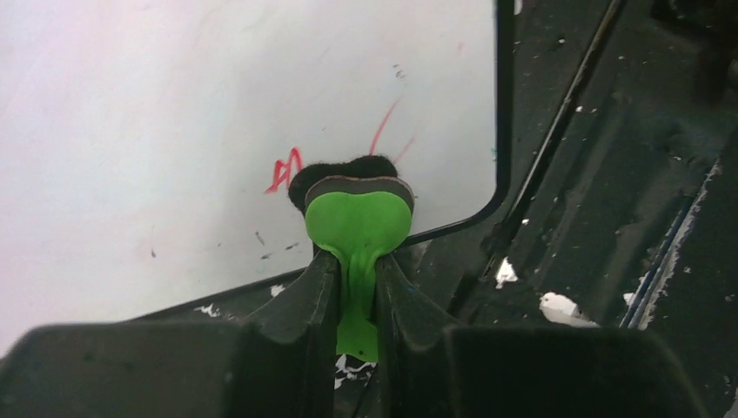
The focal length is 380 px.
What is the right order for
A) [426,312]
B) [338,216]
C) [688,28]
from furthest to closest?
[688,28] → [338,216] → [426,312]

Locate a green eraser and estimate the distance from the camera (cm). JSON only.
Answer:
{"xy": [357, 212], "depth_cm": 12.5}

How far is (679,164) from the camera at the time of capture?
161 millimetres

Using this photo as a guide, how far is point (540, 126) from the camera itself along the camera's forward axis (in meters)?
0.165

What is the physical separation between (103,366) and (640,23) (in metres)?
0.212

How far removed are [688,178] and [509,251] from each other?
82mm

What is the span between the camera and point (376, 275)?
11.8 centimetres

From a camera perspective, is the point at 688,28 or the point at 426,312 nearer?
the point at 426,312

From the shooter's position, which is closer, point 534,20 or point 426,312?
point 426,312

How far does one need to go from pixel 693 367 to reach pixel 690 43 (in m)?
0.140

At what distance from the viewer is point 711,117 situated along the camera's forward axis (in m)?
0.158

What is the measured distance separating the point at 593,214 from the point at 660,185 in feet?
0.100

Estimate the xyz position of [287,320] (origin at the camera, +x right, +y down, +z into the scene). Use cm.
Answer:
(-1.6, 2.2, 7.8)

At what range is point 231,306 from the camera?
0.177 meters

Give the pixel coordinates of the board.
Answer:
(175,131)

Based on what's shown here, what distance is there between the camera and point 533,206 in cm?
16.8

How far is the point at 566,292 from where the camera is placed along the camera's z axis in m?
0.169

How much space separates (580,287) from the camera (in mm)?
169

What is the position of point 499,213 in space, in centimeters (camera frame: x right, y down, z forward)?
(6.2, 0.0, 17.0)
